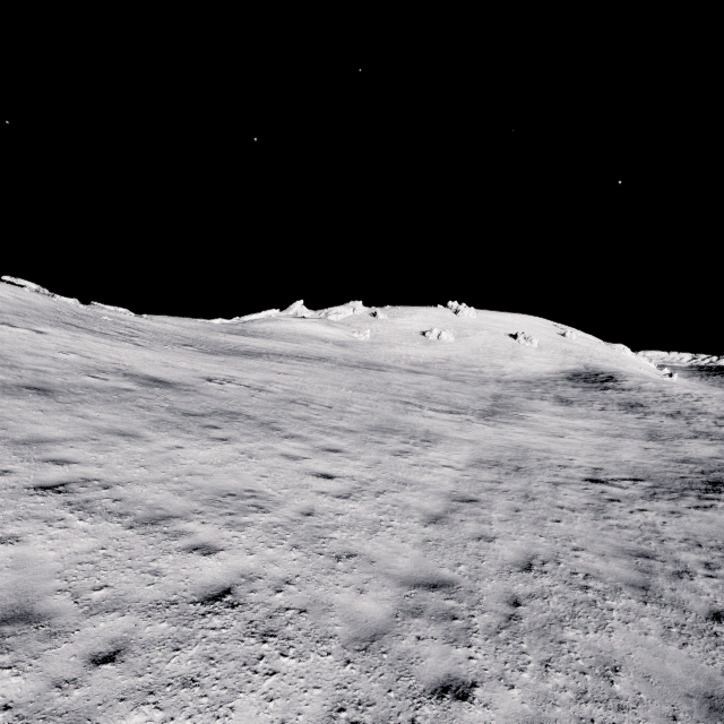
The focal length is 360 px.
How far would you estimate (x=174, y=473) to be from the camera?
322 inches

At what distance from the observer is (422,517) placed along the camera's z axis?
8.65 meters

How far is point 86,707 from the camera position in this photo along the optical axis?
11.3ft

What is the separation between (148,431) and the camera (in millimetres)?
10008

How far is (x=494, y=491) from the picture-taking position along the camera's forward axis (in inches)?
435

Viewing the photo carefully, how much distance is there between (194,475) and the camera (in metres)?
8.27

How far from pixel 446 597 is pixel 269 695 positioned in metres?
3.19

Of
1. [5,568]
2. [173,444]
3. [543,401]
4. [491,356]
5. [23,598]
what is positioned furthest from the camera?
[491,356]

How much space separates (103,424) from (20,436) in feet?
5.69

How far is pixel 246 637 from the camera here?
14.9 feet

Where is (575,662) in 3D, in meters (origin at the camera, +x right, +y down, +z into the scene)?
(2.98, 4.20, 5.06)

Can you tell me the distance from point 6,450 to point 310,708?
7988 mm

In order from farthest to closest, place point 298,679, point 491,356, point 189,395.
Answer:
point 491,356, point 189,395, point 298,679

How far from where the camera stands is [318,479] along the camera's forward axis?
9.49 meters

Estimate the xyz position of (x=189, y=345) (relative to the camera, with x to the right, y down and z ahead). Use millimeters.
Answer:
(-12800, -1217, 26859)

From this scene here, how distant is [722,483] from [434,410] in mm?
12732

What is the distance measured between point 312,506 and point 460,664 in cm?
419

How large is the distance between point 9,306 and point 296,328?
49210 millimetres

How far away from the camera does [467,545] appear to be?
774cm

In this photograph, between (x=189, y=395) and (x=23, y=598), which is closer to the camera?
(x=23, y=598)

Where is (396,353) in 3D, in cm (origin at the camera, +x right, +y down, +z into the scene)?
(668, -164, 7012)

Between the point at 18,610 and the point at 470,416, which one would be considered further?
the point at 470,416

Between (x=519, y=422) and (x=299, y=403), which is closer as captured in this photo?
(x=299, y=403)
